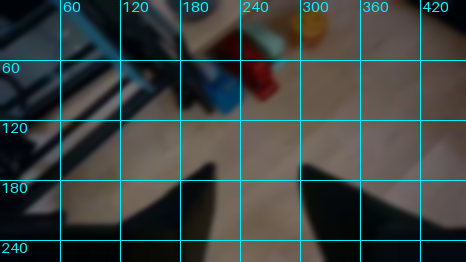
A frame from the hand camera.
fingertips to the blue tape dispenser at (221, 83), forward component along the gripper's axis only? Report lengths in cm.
26.7
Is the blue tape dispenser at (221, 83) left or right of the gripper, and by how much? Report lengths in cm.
left: 3.1
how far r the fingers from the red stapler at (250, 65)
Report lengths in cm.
27.8
